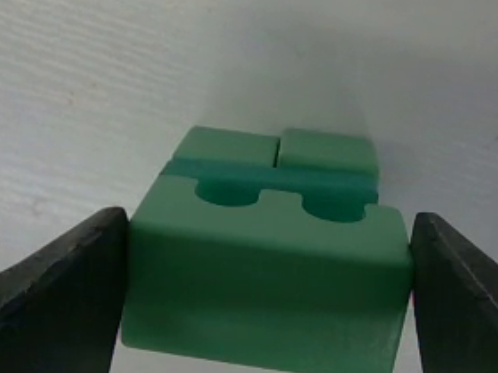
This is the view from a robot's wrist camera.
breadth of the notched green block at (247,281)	40 mm.
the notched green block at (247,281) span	57 mm.
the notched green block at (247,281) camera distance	143 mm.
